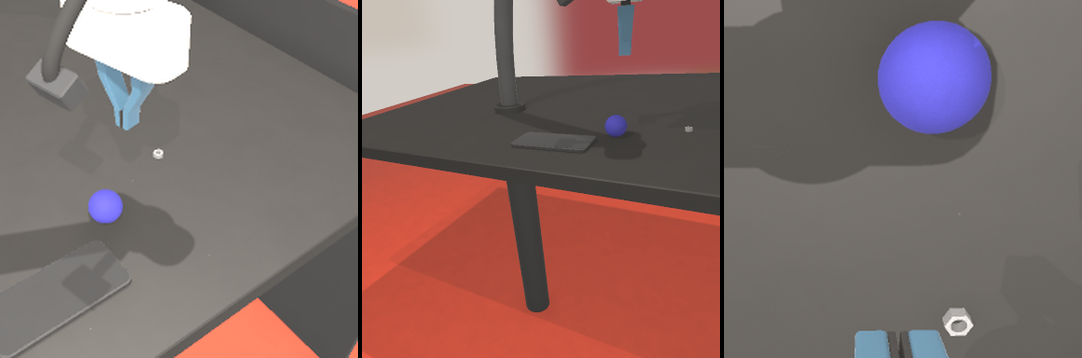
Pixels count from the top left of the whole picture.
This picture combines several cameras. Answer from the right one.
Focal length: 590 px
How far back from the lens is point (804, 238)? 11.2 in
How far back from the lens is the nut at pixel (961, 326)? 12.5 in
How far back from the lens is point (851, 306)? 12.1 in
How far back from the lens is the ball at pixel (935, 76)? 8.3 in
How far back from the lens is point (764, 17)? 9.2 in
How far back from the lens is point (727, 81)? 9.6 in
